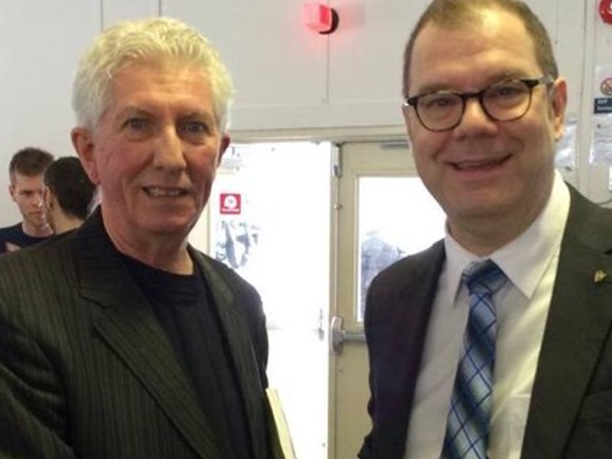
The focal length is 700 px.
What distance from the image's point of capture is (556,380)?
1022 mm

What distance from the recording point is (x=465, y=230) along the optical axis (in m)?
1.19

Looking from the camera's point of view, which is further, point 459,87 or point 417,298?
point 417,298

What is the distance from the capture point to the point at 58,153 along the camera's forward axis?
199 inches

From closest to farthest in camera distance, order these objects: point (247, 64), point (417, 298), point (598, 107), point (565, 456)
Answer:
point (565, 456)
point (417, 298)
point (598, 107)
point (247, 64)

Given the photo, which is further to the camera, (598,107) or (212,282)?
(598,107)

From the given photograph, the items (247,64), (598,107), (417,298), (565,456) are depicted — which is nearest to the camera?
(565,456)

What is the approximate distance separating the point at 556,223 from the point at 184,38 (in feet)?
2.41

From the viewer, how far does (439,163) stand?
1.14 m

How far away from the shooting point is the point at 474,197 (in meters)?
1.12

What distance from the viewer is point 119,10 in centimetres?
468

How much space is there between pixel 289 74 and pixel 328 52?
28 centimetres

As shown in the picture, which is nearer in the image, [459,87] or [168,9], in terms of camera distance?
[459,87]

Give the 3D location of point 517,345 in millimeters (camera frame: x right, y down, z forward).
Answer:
(345, 190, 1121)

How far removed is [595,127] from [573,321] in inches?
104

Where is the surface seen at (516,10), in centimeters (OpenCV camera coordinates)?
(34, -36, 112)

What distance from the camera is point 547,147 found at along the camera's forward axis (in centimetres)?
111

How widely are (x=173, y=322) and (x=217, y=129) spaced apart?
1.22 feet

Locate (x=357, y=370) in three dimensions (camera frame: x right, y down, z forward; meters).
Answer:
(0.30, 0.83, 4.12)

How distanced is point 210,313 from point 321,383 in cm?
322

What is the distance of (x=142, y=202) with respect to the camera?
1269 mm

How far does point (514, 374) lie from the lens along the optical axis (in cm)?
111

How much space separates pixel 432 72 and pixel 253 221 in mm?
3671
